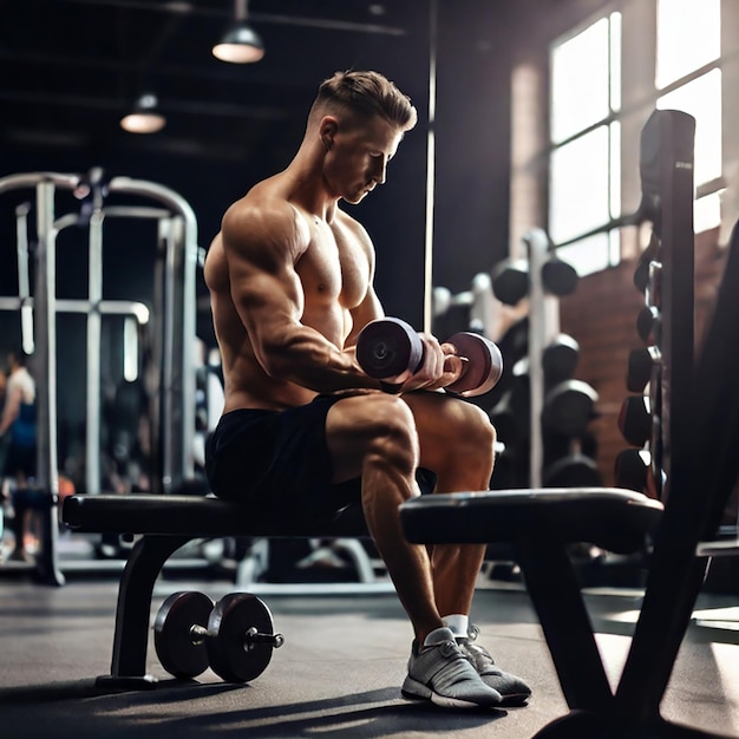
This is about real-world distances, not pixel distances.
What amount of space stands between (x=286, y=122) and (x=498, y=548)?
802cm

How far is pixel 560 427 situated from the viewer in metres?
5.52

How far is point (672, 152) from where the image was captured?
287 centimetres

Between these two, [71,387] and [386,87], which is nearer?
[386,87]

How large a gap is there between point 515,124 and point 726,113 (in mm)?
2544

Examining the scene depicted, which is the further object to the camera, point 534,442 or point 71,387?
point 71,387

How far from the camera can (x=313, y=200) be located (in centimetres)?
224

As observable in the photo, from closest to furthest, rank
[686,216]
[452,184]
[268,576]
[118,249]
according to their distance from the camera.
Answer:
[686,216]
[268,576]
[452,184]
[118,249]

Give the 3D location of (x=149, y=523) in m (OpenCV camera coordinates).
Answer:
(-0.39, 0.28, 2.07)

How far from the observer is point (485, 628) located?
333 centimetres

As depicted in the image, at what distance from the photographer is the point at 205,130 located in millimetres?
11805

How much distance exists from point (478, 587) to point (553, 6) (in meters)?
4.64

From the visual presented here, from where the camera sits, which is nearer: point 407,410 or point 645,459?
point 407,410

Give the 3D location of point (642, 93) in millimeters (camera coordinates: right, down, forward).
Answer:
(1619, -1633, 6848)

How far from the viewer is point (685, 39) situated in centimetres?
661

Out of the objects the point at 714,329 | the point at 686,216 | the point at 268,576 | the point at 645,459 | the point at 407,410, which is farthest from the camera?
the point at 268,576

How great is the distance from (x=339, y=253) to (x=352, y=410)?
47cm

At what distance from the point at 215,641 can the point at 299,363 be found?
0.59 metres

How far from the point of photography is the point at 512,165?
8.36 metres

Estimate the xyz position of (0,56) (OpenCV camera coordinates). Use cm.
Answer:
(-312, -265, 978)

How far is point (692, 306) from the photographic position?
9.15ft

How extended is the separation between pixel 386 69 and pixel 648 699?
220 cm

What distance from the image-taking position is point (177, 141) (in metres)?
12.0
